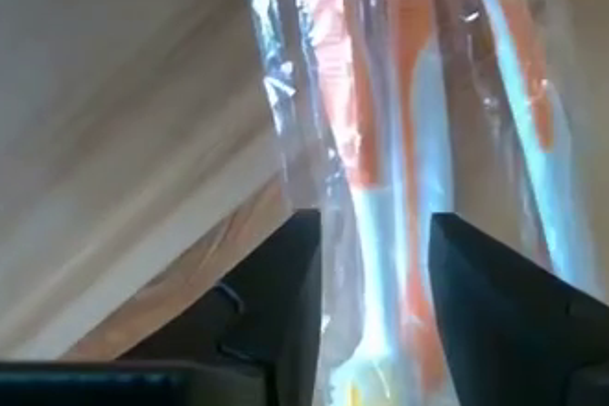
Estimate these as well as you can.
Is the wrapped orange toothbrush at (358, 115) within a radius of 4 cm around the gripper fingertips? yes
